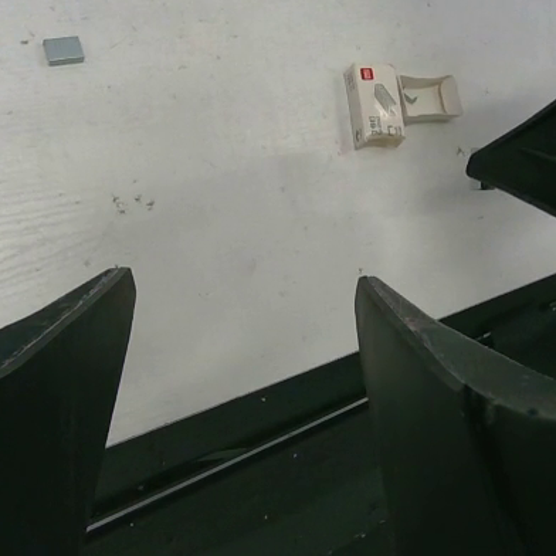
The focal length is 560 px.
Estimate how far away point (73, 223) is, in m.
0.28
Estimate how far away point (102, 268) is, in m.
0.29
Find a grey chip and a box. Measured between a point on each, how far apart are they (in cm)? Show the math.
Grey chip: pixel (63, 51), depth ≈ 29.7 cm
Box: pixel (372, 88), depth ≈ 35.7 cm
Gap across the image ≈ 17.7 cm
Depth gap = 35.7 − 29.7 = 6.0 cm
Total distance = √(gap across the image² + depth gap²) = √(17.7² + 6.0²) = 18.7 cm
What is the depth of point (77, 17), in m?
0.31
